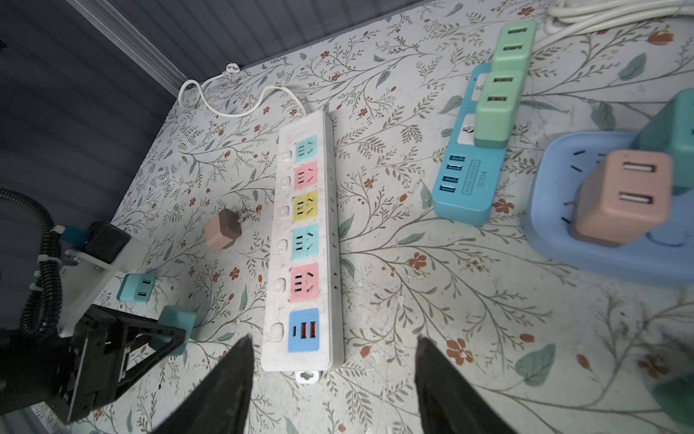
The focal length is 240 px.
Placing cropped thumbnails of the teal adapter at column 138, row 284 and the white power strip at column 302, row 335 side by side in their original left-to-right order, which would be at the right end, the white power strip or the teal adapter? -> The white power strip.
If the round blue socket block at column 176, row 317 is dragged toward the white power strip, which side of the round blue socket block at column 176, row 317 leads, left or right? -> Right.
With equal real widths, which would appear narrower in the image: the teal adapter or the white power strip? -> The teal adapter.
